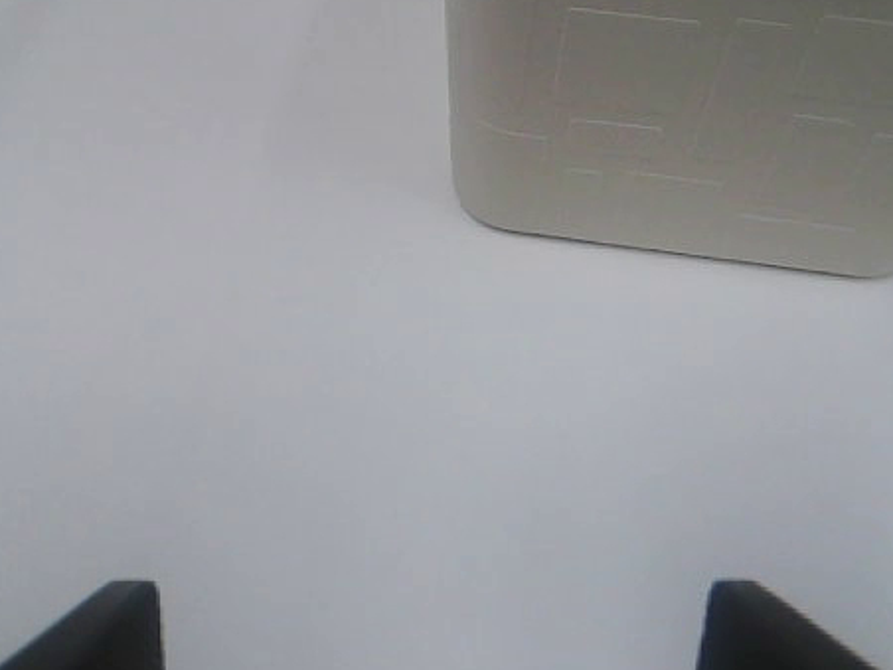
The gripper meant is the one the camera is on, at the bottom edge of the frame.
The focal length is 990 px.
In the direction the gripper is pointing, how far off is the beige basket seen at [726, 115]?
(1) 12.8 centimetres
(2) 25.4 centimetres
2

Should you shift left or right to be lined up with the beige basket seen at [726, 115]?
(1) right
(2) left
1

